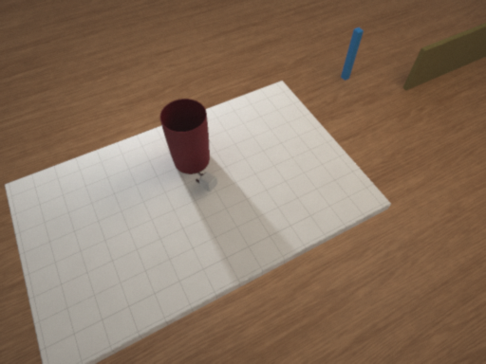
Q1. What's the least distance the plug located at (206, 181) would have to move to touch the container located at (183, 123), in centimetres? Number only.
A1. 1.3

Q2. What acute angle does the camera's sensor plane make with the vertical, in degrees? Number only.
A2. 56

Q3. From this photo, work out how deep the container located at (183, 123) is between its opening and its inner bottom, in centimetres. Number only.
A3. 17.2

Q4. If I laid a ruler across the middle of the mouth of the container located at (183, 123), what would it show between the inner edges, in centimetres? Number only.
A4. 10.7

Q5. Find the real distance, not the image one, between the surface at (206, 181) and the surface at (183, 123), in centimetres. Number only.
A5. 17.0

